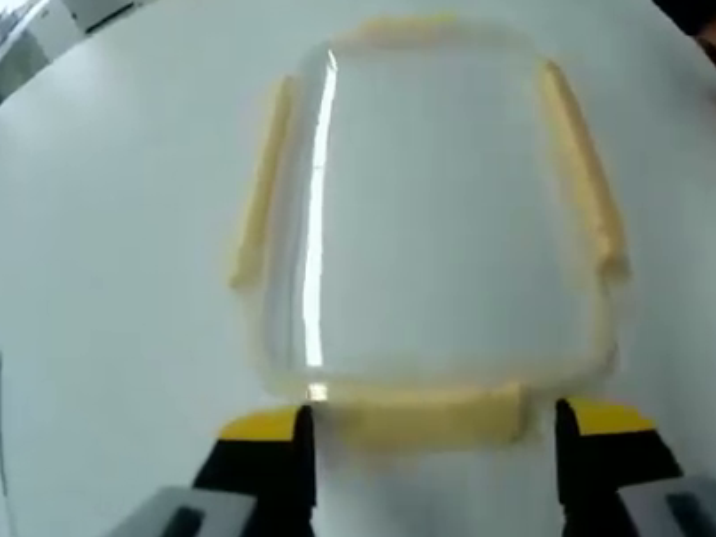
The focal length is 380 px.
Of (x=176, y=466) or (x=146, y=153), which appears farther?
(x=146, y=153)

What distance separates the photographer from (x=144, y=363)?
15.5 centimetres

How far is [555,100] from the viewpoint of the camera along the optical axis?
15.7 centimetres

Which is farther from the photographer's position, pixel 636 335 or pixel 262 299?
pixel 262 299

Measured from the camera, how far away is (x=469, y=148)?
0.520 ft

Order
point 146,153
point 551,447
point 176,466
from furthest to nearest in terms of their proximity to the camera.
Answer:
point 146,153 → point 176,466 → point 551,447

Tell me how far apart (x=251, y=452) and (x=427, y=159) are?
0.14m

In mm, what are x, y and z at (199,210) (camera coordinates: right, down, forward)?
(-82, -27, 179)

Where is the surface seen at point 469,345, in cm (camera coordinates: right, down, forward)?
(3.9, 2.8, 12.8)

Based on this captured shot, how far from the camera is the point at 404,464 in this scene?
0.12m

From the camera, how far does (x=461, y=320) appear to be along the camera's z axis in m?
0.13

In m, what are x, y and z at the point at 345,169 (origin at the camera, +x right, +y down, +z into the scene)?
(-0.006, -0.045, 0.168)

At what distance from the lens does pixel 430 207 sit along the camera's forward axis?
15.2 centimetres

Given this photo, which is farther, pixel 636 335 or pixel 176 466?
pixel 176 466

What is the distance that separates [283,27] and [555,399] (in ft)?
0.93

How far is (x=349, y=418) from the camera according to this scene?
0.13 metres

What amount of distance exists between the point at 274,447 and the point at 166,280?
0.12 metres

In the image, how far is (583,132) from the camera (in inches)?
5.82

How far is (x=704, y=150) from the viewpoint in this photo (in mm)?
130

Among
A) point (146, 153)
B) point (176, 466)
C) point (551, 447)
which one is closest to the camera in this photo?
point (551, 447)

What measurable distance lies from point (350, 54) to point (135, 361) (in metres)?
0.21

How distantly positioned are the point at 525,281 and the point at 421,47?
15.3cm

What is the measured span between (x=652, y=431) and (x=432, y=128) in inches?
6.07
